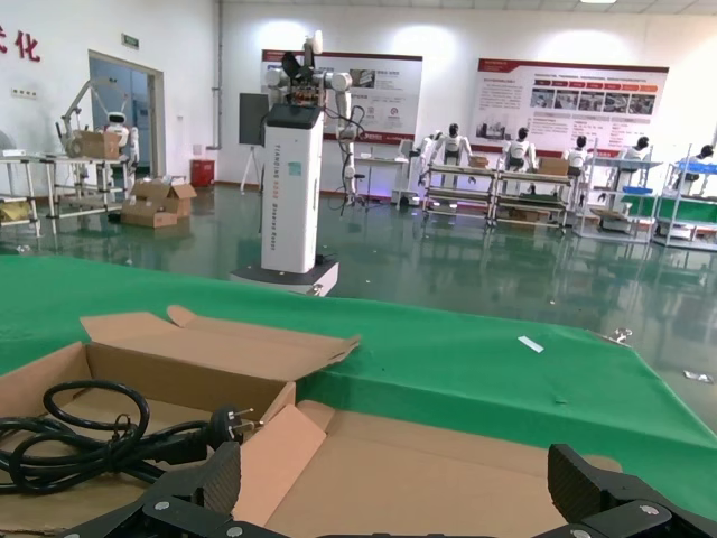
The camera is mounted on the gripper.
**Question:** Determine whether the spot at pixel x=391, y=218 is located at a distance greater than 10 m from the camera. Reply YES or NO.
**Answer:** NO

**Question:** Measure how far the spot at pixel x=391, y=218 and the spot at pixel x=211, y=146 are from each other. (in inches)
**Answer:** 126.9 in

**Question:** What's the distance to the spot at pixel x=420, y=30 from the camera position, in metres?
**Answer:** 5.947 m

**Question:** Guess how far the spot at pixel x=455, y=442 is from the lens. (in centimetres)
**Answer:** 44.7 cm

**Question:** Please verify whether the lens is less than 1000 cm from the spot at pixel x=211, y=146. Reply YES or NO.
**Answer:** YES

